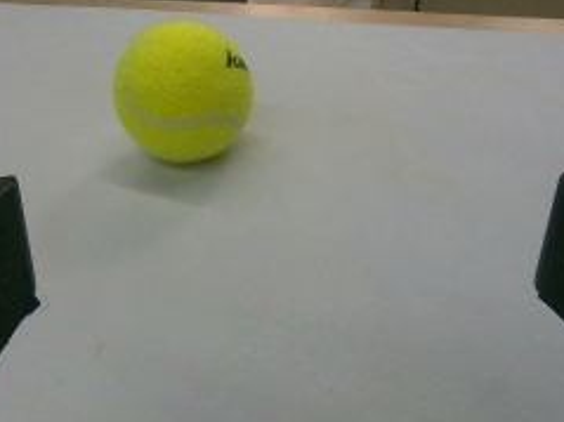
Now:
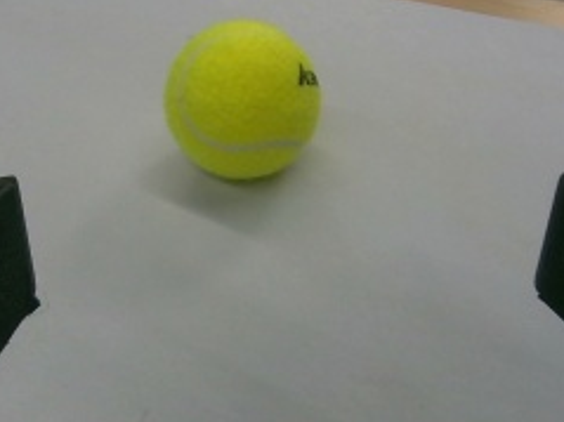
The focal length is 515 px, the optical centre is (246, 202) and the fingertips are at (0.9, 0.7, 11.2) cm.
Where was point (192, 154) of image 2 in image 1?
[140, 139]
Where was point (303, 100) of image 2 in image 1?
[232, 79]
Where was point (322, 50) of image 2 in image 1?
[264, 64]
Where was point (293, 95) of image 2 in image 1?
[223, 75]
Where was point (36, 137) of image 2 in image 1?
[4, 153]
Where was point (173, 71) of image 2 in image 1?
[118, 68]
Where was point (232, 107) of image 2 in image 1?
[169, 87]
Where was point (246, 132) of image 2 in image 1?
[183, 108]
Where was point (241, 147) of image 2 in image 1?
[182, 124]
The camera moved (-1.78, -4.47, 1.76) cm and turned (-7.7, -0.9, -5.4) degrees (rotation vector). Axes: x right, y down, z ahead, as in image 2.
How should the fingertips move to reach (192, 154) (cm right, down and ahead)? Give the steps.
Match in image 1: (140, 139)
Lens distortion: small
With the camera's turn undone = (140, 139) rotated by (7.7, 0.9, 5.4) degrees = (155, 58)
Parallax in y = 58 - 154 = -96 px
Pixels from centre = 58 - 202 = -144 px
Depth = (focal length * move down - pixels from centre * move ahead) / parallax = (515 * (-4.47) - (-144) * 1.76) / (-96) = (-2302.05 - (-253.44)) / (-96) = -2048.61 / (-96) = 21.3 cm
Right of the camera = (x - centre x) * depth / focal length = (192 - 246) * 21.3 / 515 = -2.2 cm
Down from the camera = (y - centre y) * depth / focal length = (154 - 202) * 21.3 / 515 = -2.0 cm
Offset = (right, down, depth) - fingertips = (-2.2, -2.0, 21.3) - (0.9, 0.7, 11.2) = (-3.1, -2.7, 10.1) cm
If I closed now, would that point be between the fingertips? no
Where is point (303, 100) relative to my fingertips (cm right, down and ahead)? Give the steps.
Match in image 1: (232, 79)
Lens distortion: small
With the camera's turn undone = (232, 79) rotated by (7.7, 0.9, 5.4) degrees = (255, 3)
Parallax in y = 3 - 100 = -97 px
Pixels from centre = 3 - 202 = -199 px
Depth = (focal length * move down - pixels from centre * move ahead) / parallax = (515 * (-4.47) - (-199) * 1.76) / (-97) = (-2302.05 - (-350.24)) / (-97) = -1951.81 / (-97) = 20.1 cm
Right of the camera = (x - centre x) * depth / focal length = (303 - 246) * 20.1 / 515 = 2.2 cm
Down from the camera = (y - centre y) * depth / focal length = (100 - 202) * 20.1 / 515 = -4.0 cm
Offset = (right, down, depth) - fingertips = (2.2, -4.0, 20.1) - (0.9, 0.7, 11.2) = (1.3, -4.7, 8.9) cm
If I closed now, would that point be between the fingertips? no
